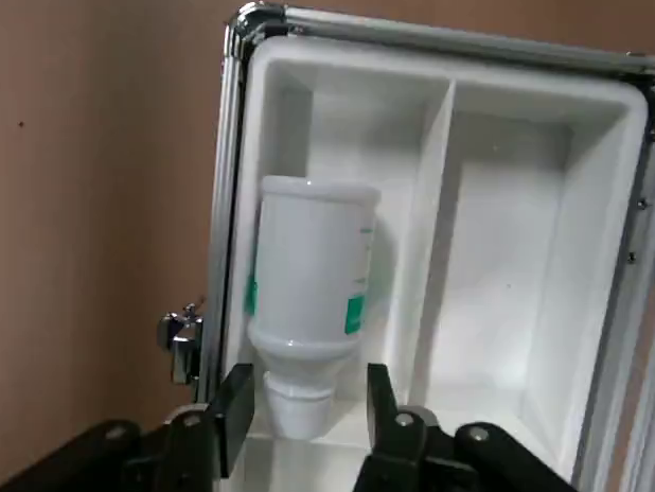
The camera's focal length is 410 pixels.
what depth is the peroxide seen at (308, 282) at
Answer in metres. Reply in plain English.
The peroxide seen at (308, 282) lies at roughly 0.143 metres from the camera.
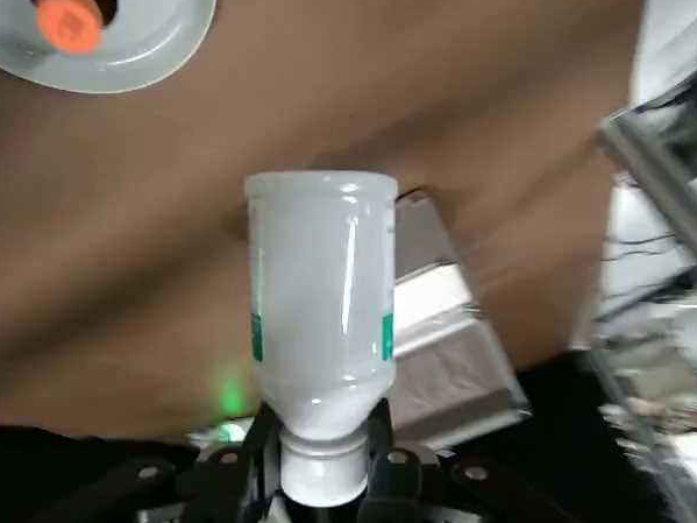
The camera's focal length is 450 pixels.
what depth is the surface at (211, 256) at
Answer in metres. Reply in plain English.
The surface at (211, 256) lies at roughly 0.589 metres from the camera.
